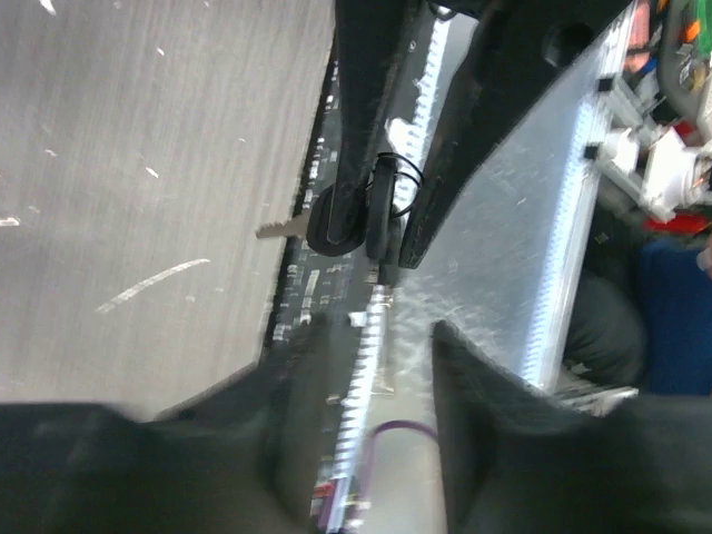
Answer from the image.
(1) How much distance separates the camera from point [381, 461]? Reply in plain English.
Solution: Point [381, 461] sits about 53.4 cm away.
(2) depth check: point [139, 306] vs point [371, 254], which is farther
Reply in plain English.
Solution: Point [139, 306].
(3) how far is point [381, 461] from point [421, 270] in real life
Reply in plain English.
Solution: Close to 21.7 cm.
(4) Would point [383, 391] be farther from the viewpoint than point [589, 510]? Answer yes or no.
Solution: yes
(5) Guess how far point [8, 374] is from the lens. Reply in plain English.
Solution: Maybe 29.4 cm.
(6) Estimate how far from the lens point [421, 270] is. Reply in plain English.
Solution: Approximately 52.8 cm.
